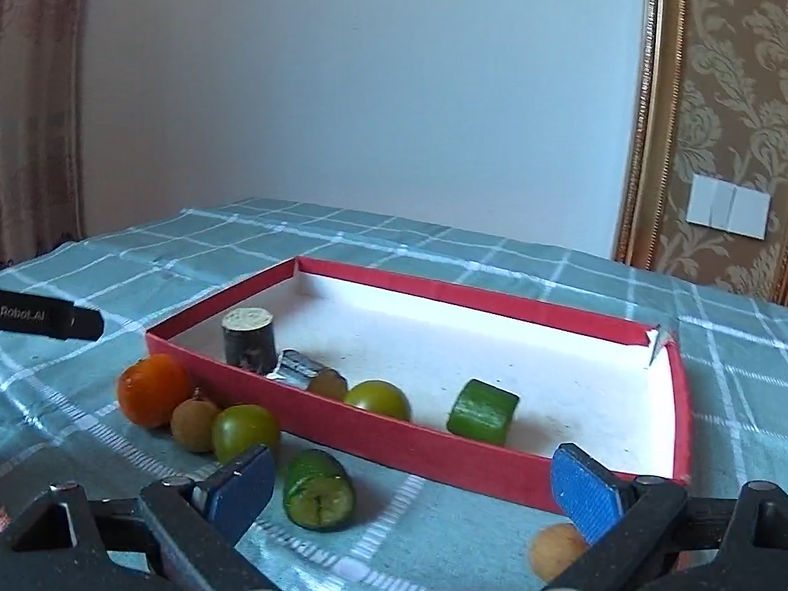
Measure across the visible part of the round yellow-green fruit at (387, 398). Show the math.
Actual span ≈ 3.0 cm
Edge pixels: (351, 389), (410, 405)
Apparent span = √((410 - 351)² + (405 - 389)²) = 61 px
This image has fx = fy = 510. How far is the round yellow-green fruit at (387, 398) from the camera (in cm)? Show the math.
Depth = focal length × actual span / apparent span = 510 × 3.0 / 61 = 25.1 cm
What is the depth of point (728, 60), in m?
0.676
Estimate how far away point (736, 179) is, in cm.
75.1
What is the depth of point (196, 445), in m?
0.231
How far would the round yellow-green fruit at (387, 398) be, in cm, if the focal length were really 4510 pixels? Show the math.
Depth = focal length × actual span / apparent span = 4510 × 3.0 / 61 = 221.8 cm
